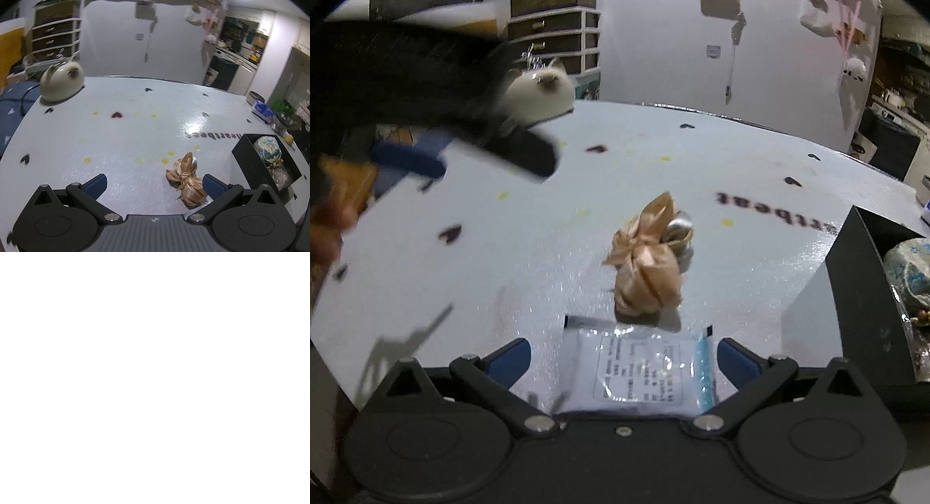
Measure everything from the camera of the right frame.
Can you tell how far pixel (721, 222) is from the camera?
That's 28.3cm.
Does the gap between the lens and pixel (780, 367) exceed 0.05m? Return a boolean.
true
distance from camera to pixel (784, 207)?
It's roughly 31.1cm from the lens.
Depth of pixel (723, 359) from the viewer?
It's roughly 11.8cm from the lens.
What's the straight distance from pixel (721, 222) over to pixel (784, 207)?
Around 10.6cm, point to point.
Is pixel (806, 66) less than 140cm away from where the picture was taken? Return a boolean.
true
